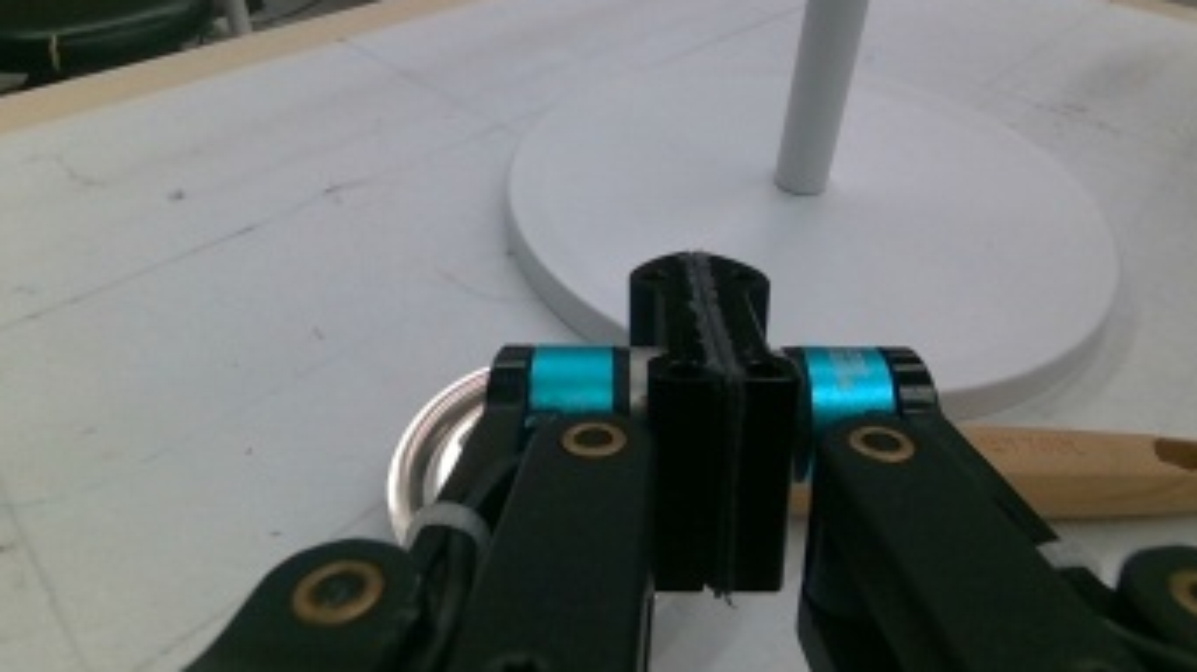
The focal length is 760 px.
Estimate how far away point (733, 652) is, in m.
0.151
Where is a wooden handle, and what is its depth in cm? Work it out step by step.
Location: (1086, 474)
Endpoints: (1114, 517), (1119, 436)
Size in the image = √((1119 − 1114)² + (517 − 436)²) = 81 px
Real size ≈ 1.8 cm
Distance from the camera = focal length × real size ÷ size in the image = 760 × 1.8 ÷ 81 = 16.9 cm
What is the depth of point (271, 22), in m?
2.043
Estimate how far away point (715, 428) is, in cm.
7.4
